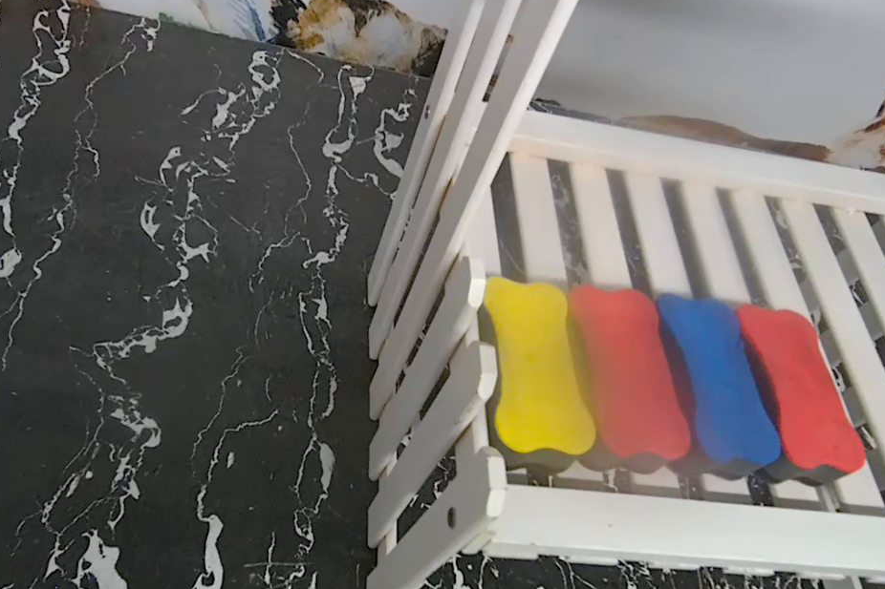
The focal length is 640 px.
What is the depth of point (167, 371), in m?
0.377
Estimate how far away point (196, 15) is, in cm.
54.5
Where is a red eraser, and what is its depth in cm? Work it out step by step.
Location: (826, 450)
Endpoints: (788, 310), (820, 482)
Size in pixels = √((820 − 788)² + (482 − 310)²) = 175 px
Real size ≈ 7.1 cm
Depth = focal length × real size ÷ size in pixels = 640 × 7.1 ÷ 175 = 26.0 cm
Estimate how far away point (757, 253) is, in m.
0.316
